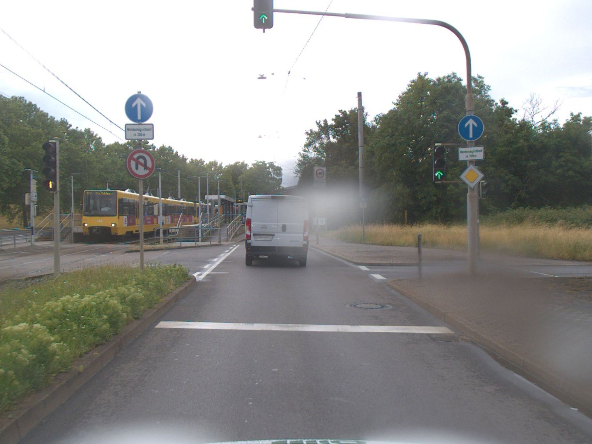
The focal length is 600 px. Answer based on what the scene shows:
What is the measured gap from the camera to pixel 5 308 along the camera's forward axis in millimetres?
7064

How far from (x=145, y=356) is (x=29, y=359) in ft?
5.75

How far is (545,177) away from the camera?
1879 inches

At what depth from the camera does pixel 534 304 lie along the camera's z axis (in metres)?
10.1

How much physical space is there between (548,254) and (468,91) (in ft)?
107

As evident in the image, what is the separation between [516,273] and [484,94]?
1647 inches

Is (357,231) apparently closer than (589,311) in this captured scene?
No

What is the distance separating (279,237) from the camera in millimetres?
18310

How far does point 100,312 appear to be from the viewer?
22.5 ft

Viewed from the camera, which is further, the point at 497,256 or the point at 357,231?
the point at 357,231

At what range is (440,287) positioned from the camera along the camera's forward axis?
40.3 feet

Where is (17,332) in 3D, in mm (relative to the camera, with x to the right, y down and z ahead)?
(-2669, 1009, 5691)

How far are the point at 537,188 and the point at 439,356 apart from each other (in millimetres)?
42589

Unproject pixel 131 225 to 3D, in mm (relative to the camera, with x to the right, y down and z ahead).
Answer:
(-12274, 228, 44425)

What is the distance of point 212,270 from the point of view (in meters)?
16.1

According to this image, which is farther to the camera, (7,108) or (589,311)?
(7,108)

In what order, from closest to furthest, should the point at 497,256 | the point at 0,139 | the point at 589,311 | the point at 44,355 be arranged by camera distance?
the point at 44,355 → the point at 589,311 → the point at 497,256 → the point at 0,139

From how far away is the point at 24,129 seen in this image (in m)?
70.5

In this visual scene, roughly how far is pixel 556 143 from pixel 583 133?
7.73 ft

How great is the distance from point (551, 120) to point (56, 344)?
48.0 meters

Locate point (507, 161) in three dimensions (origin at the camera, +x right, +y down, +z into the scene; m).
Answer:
(16.24, -4.42, 46.00)

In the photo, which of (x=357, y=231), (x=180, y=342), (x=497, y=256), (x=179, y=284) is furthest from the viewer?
(x=357, y=231)

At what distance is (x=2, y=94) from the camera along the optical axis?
2856 inches
